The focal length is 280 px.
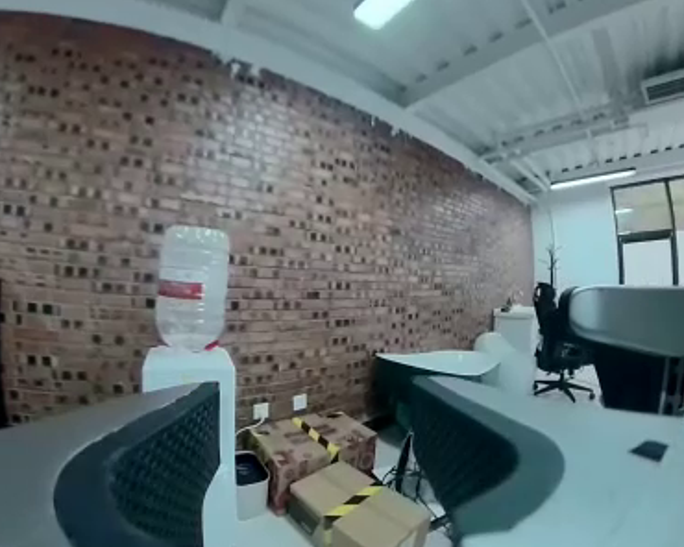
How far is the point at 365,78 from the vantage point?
203.7 centimetres

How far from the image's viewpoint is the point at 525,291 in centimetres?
410.8

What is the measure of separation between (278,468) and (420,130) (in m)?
2.769

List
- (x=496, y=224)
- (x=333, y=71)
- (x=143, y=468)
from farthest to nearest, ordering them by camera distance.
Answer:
(x=496, y=224) > (x=333, y=71) > (x=143, y=468)

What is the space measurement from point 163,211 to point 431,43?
85.89 inches

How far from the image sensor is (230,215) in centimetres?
137.1

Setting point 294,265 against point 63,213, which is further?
point 294,265

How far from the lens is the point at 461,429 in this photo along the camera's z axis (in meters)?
0.071

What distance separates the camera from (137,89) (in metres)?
1.014

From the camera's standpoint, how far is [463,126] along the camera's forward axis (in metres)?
2.854

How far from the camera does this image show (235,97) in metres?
1.345

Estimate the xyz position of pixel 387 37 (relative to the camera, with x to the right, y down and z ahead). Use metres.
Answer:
(0.373, -1.721, 1.629)

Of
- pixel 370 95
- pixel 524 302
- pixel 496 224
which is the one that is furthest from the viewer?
pixel 524 302

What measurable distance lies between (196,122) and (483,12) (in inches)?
78.34

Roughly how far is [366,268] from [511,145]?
8.520 ft

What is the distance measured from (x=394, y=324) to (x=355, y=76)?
6.751 ft

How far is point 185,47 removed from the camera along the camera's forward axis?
1131mm

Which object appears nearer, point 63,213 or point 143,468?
point 143,468

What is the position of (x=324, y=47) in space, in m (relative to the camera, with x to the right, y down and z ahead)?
(-0.105, -1.734, 1.729)

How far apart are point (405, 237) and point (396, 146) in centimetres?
77.0

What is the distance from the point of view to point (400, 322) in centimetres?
218.7

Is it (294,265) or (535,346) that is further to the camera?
(535,346)

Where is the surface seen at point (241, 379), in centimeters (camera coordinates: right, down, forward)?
(-53.5, 58.8, 142.4)
